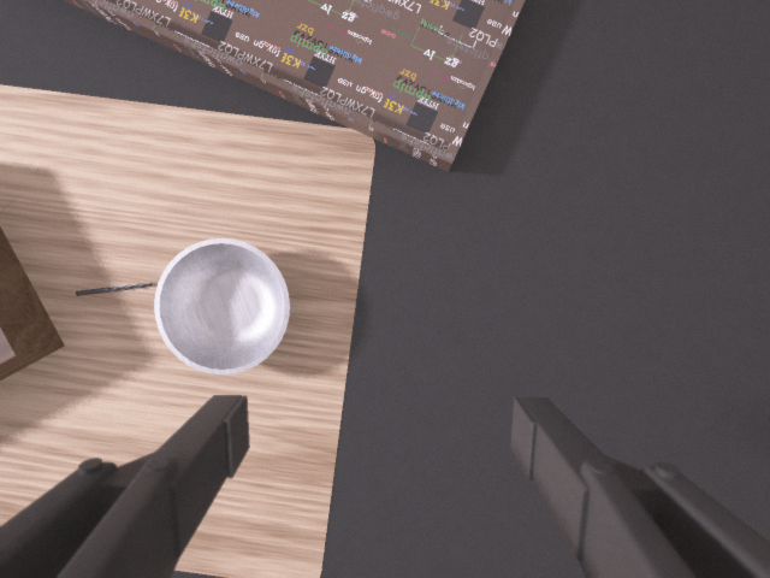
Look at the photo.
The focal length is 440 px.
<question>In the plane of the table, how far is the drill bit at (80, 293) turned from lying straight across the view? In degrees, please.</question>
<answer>7°.</answer>
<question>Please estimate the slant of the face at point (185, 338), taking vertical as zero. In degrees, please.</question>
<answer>31°.</answer>
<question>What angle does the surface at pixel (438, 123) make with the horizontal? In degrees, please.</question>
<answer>0°.</answer>
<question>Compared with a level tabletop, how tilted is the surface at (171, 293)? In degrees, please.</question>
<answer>63°.</answer>
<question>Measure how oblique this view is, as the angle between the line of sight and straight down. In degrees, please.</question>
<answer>1°.</answer>
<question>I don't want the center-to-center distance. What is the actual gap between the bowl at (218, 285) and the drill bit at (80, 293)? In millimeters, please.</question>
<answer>24 millimetres.</answer>
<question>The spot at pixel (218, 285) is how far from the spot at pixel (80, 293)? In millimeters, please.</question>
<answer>91 millimetres.</answer>
